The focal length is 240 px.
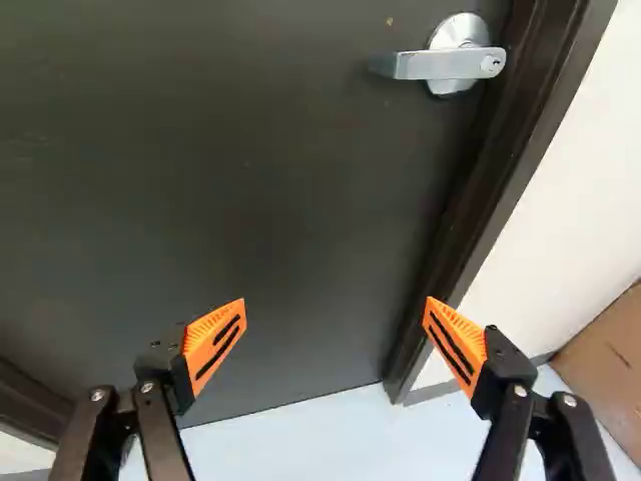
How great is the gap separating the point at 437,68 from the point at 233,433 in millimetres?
1106

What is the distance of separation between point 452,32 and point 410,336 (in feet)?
2.120

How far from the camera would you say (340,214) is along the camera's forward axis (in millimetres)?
415

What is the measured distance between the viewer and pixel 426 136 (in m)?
0.359

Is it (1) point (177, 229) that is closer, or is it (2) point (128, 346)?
(1) point (177, 229)

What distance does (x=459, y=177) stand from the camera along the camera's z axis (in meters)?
0.408

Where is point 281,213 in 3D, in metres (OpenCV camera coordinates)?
(-0.077, -0.063, 0.391)

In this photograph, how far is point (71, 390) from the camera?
56.5cm

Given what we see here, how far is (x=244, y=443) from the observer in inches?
31.75

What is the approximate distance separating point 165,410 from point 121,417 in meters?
0.026

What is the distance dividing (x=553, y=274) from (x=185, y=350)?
0.745m

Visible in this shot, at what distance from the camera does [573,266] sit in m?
0.549

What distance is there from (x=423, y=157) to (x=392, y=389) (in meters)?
0.820

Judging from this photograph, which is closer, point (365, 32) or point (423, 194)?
point (365, 32)

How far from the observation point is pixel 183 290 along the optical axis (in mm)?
447

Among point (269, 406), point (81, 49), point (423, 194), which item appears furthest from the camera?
point (269, 406)

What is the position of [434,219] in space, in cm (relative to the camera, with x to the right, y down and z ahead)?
(20.9, -6.4, 47.0)

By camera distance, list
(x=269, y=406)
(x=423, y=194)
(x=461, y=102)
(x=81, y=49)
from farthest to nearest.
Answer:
(x=269, y=406), (x=423, y=194), (x=461, y=102), (x=81, y=49)

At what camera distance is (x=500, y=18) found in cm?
28.0

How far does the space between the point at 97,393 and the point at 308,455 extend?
3.013 feet

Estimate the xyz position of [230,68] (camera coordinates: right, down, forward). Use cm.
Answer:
(-10.8, -20.4, 26.2)

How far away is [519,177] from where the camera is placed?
0.327 meters

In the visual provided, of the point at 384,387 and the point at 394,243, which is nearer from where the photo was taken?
the point at 394,243
